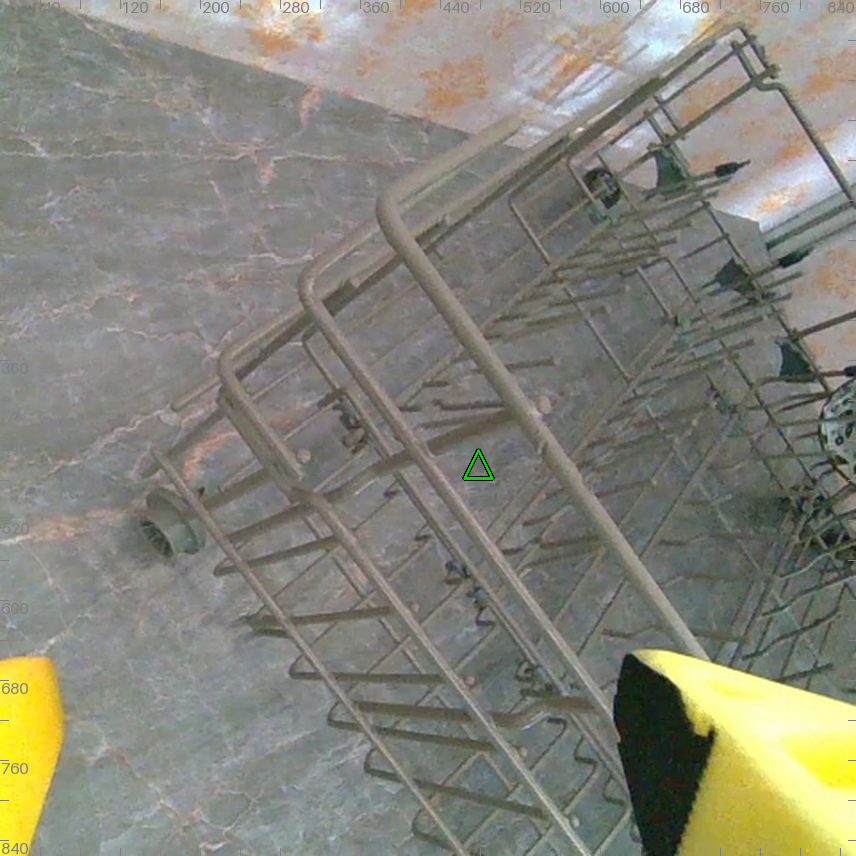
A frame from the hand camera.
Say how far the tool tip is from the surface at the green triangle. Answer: 384 mm.
